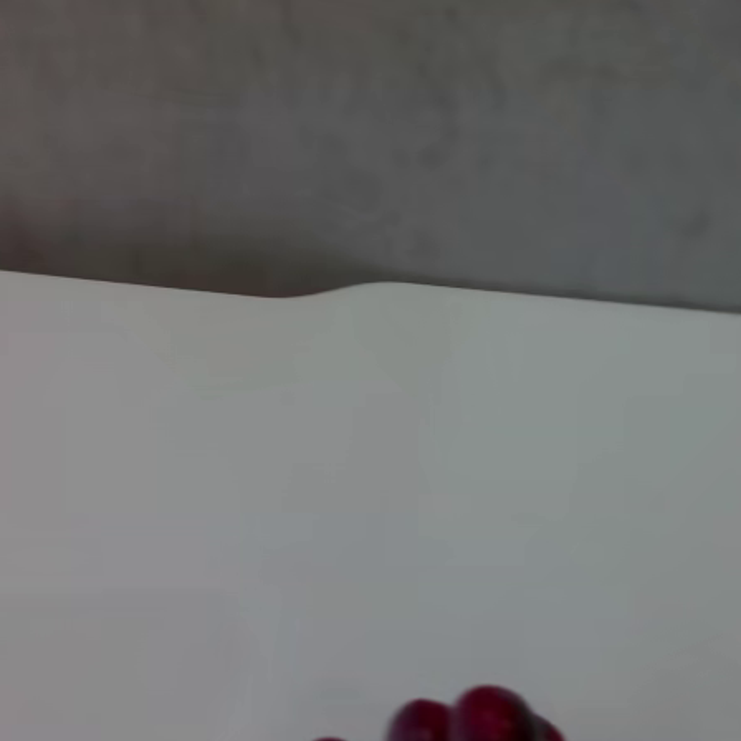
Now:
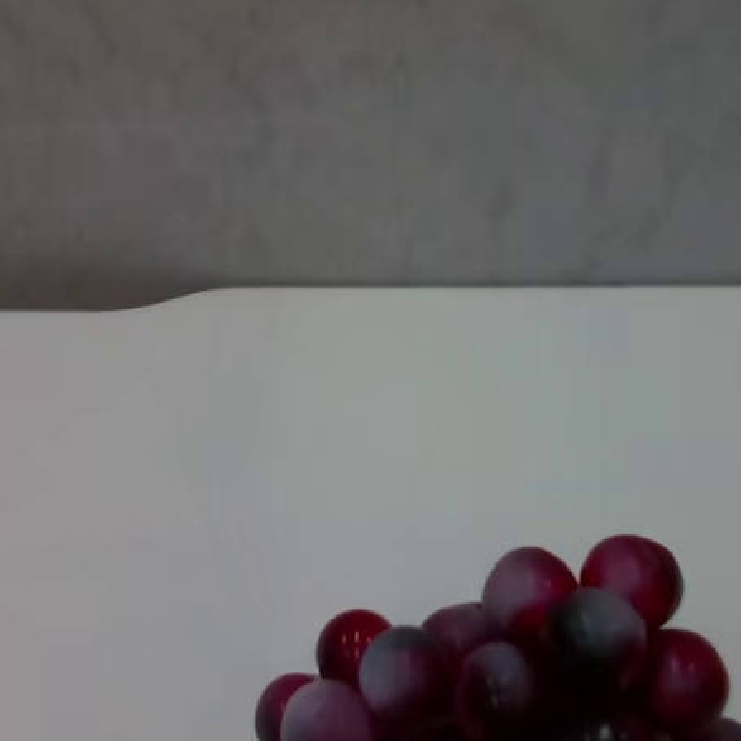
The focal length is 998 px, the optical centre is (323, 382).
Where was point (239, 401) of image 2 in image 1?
[400, 425]
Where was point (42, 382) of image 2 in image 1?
[203, 382]
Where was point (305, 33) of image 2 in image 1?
[505, 34]
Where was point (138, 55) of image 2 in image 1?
[324, 43]
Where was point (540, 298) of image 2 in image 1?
[721, 330]
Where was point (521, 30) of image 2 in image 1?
out of view
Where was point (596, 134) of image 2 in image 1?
out of view
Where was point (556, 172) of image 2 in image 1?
out of view
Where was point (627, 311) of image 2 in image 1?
out of view
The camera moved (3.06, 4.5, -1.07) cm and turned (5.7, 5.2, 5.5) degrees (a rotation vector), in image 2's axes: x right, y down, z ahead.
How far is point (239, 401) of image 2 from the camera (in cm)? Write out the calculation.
Match in image 1: (400, 425)
Lens distortion: small
With the camera's turn undone = (400, 425) rotated by (-5.7, -5.2, -5.5) degrees = (318, 522)
Parallax in y = 522 − 401 = 121 px
Pixels from centre = 522 − 382 = 140 px
Depth = (focal length × move down − pixels from centre × move ahead) ÷ parallax = (998 × 4.5 − 140 × (-1.07)) ÷ 121 = (4491 − (-149.8)) ÷ 121 = 4640.8 ÷ 121 = 38.4 cm
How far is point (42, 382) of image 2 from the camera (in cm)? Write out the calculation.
Match in image 1: (203, 382)
Lens distortion: small
With the camera's turn undone = (203, 382) rotated by (-5.7, -5.2, -5.5) degrees = (114, 498)
Parallax in y = 498 − 382 = 116 px
Pixels from centre = 498 − 382 = 116 px
Depth = (focal length × move down − pixels from centre × move ahead) ÷ parallax = (998 × 4.5 − 116 × (-1.07)) ÷ 116 = (4491 − (-124.12)) ÷ 116 = 4615.12 ÷ 116 = 39.8 cm
